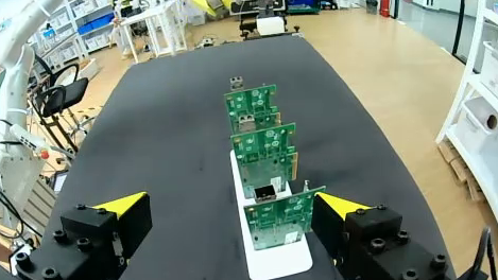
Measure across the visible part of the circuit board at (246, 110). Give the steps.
Real size ≈ 5.6 cm
Edge pixels: (229, 113), (271, 106)
Size in pixels = √((271 - 229)² + (113 - 106)²) = 43 px
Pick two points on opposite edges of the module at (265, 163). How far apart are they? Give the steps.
Real size ≈ 6.6 cm
Edge pixels: (239, 168), (297, 157)
Size in pixels = √((297 - 239)² + (168 - 157)²) = 59 px
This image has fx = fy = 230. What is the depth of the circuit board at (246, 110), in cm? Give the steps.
Depth = focal length × real size / size in pixels = 230 × 5.6 / 43 = 30.0 cm
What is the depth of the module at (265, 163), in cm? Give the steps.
Depth = focal length × real size / size in pixels = 230 × 6.6 / 59 = 25.7 cm
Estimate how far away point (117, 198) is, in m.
0.344
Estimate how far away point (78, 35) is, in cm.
334.7
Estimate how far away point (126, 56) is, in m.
3.103
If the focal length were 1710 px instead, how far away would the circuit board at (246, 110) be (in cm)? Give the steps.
Depth = focal length × real size / size in pixels = 1710 × 5.6 / 43 = 222.7 cm
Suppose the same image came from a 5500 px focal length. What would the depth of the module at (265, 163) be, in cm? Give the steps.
Depth = focal length × real size / size in pixels = 5500 × 6.6 / 59 = 615.3 cm
